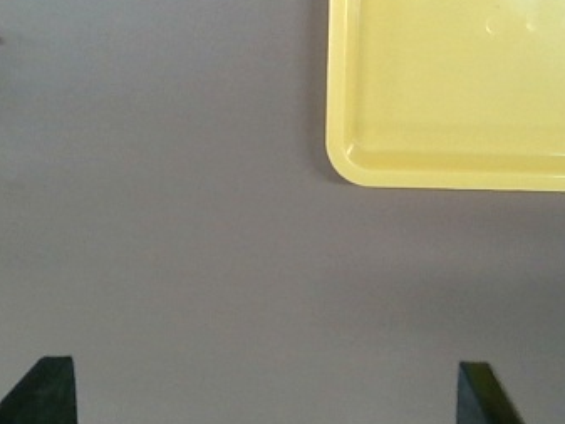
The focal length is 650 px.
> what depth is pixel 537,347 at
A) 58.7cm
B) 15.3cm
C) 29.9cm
A) 58.7cm
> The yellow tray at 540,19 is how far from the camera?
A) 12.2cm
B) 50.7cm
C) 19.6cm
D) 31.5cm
B) 50.7cm
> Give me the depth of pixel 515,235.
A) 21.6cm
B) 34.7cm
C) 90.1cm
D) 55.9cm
D) 55.9cm
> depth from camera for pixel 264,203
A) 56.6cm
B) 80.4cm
A) 56.6cm
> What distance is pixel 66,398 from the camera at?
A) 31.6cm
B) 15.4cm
B) 15.4cm
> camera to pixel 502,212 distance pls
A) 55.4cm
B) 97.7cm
A) 55.4cm
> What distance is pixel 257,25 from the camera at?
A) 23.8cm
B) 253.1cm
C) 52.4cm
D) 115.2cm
C) 52.4cm
